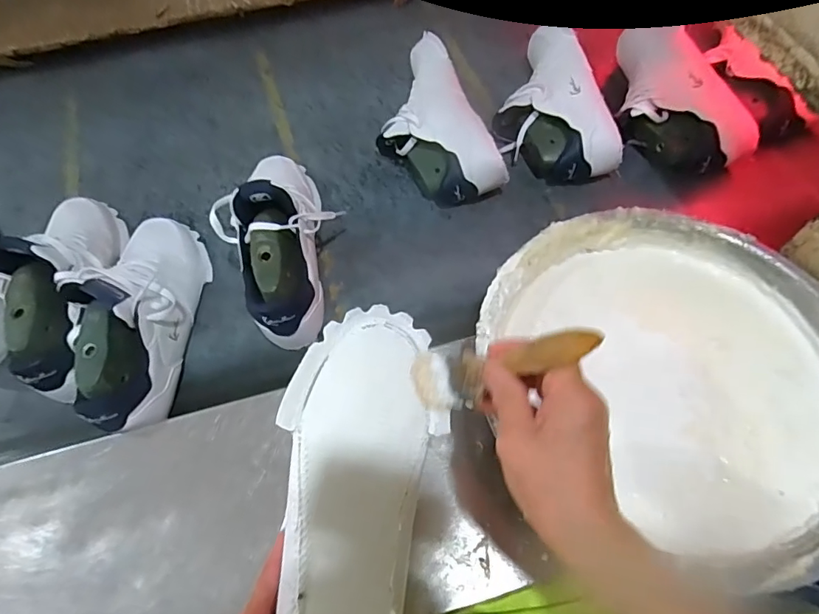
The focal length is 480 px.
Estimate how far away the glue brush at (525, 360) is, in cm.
31.6
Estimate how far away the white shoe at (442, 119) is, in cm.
68.7
